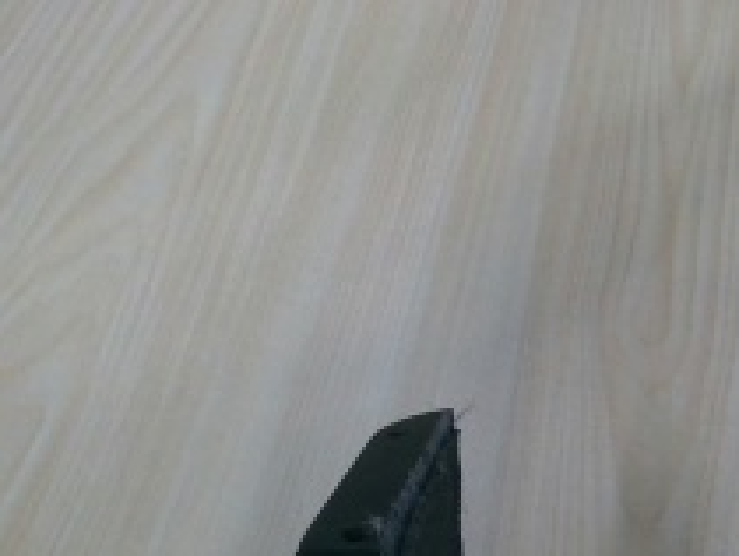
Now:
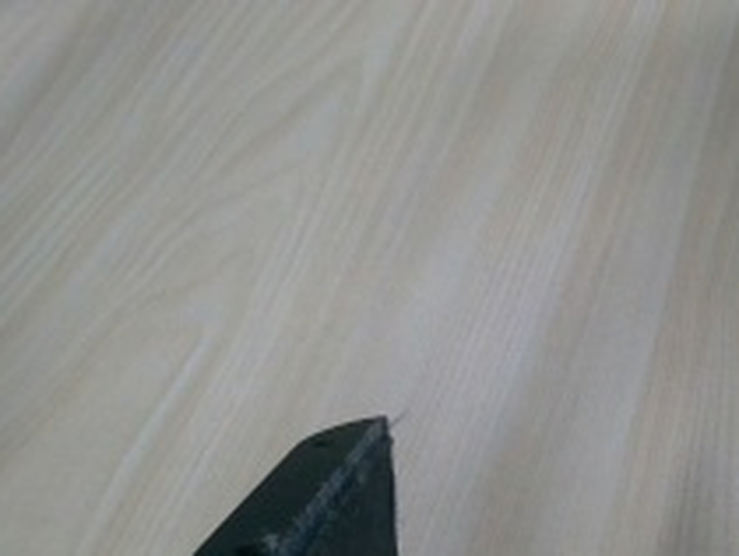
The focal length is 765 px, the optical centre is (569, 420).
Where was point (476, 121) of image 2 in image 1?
[319, 152]
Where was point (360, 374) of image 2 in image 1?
[217, 437]
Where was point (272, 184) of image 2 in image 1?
[109, 242]
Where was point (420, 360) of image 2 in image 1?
[278, 415]
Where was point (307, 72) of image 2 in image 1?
[137, 115]
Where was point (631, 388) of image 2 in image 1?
[495, 419]
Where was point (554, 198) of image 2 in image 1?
[404, 228]
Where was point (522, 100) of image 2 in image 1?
[365, 125]
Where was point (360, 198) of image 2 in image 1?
[203, 248]
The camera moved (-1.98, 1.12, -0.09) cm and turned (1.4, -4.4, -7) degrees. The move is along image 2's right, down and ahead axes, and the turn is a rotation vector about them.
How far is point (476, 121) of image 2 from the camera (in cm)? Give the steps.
Match in image 1: (319, 152)
Lens distortion: small
With the camera's turn undone = (319, 152) rotated by (-1.4, 4.4, 7) degrees = (416, 154)
Parallax in x = 416 - 476 = -60 px
Pixels from centre = 416 - 569 = -153 px
Depth = (focal length * move right - pixels from centre * move ahead) / parallax = (765 * (-1.98) - (-153) * (-0.09)) / (-60) = (-1514.7 - 13.77) / (-60) = -1528.47 / (-60) = 25.5 cm
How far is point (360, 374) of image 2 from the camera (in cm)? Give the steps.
Match in image 1: (217, 437)
Lens distortion: small
With the camera's turn undone = (217, 437) rotated by (-1.4, 4.4, 7) degrees = (285, 417)
Parallax in x = 285 - 360 = -75 px
Pixels from centre = 285 - 569 = -284 px
Depth = (focal length * move right - pixels from centre * move ahead) / parallax = (765 * (-1.98) - (-284) * (-0.09)) / (-75) = (-1514.7 - 25.56) / (-75) = -1540.26 / (-75) = 20.5 cm
